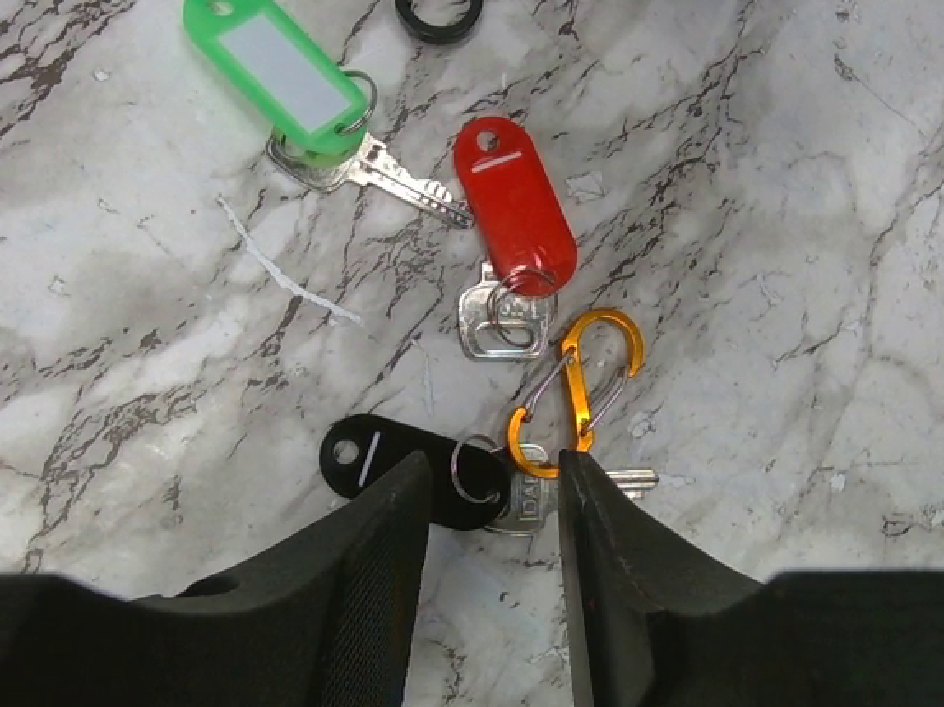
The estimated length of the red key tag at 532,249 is 4.9 centimetres.
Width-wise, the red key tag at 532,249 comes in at 2.2 centimetres.
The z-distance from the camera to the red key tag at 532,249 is 16.8 centimetres.
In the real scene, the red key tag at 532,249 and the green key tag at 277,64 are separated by 7.4 centimetres, point to point.
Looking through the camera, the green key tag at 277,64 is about 14.9 centimetres away.
